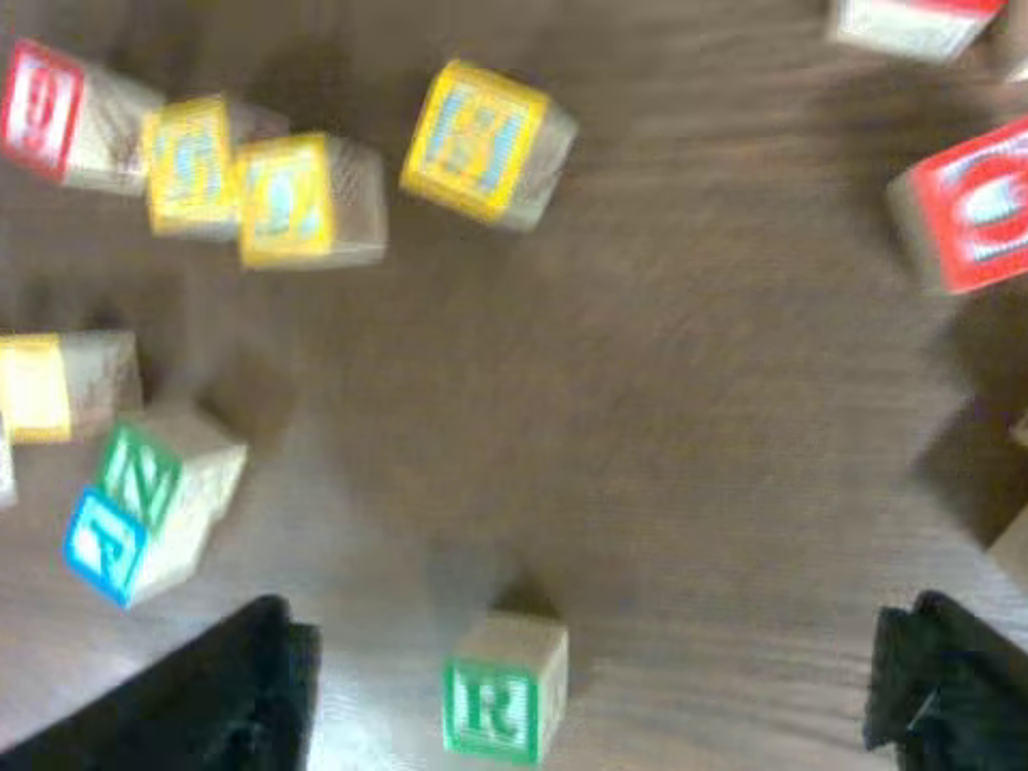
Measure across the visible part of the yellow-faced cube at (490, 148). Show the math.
Actual span ≈ 4.2 cm
Opposite edges: (418, 119), (559, 176)
Span in the image = √((559 − 418)² + (176 − 119)²) = 152 px
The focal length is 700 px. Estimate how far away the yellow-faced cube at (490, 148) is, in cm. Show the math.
Depth = focal length × actual span / span in the image = 700 × 4.2 / 152 = 19.3 cm
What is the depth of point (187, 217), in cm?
20.8
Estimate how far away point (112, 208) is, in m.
0.253
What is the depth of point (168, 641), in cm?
27.3
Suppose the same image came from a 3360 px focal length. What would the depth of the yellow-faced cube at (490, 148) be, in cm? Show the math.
Depth = focal length × actual span / span in the image = 3360 × 4.2 / 152 = 92.8 cm
